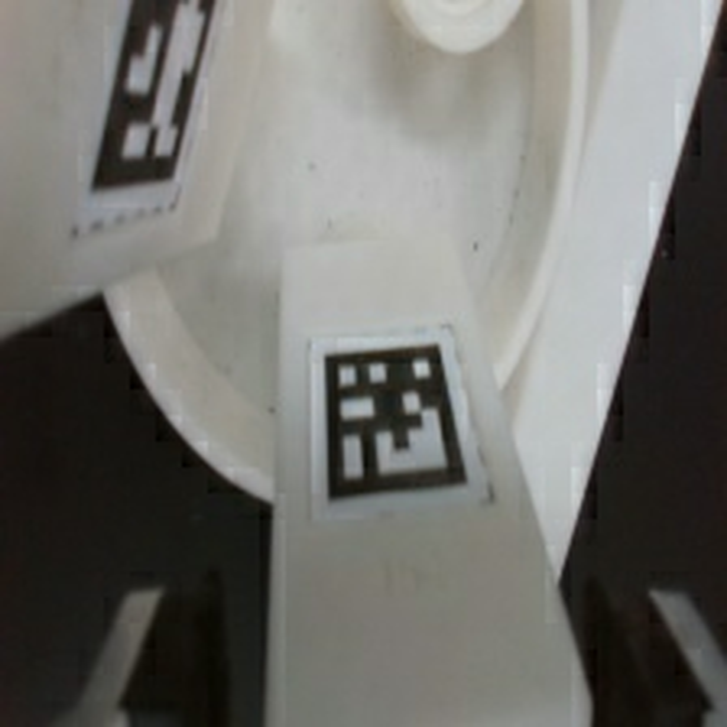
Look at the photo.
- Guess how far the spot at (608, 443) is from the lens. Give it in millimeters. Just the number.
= 154
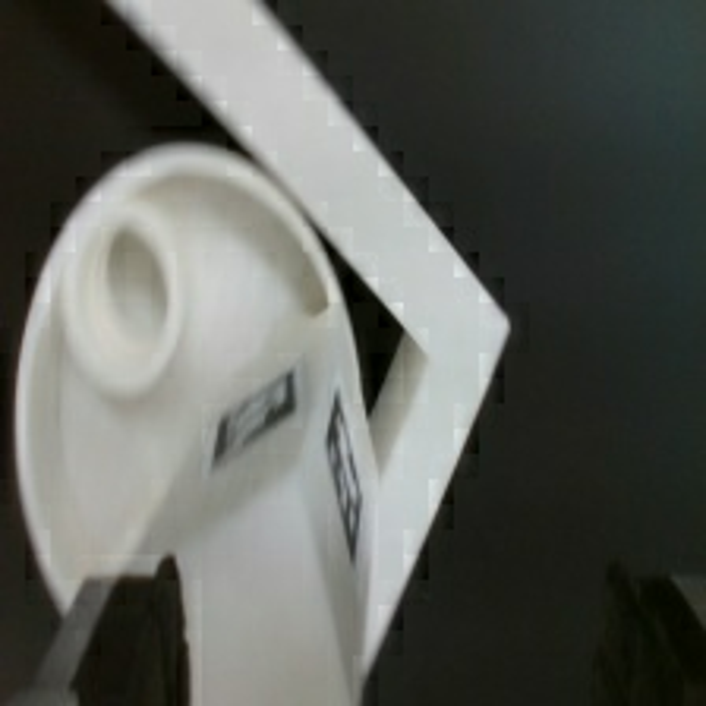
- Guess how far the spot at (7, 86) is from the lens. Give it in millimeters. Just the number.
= 155
